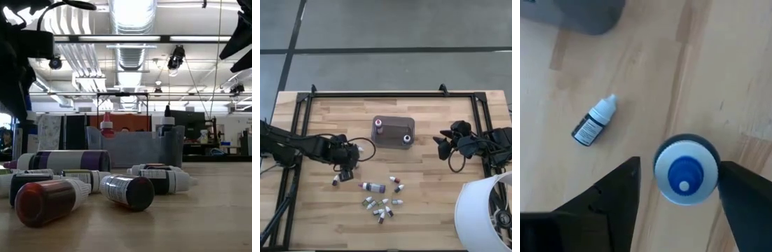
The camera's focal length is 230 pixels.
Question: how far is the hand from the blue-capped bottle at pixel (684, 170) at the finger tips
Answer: 0.5 in

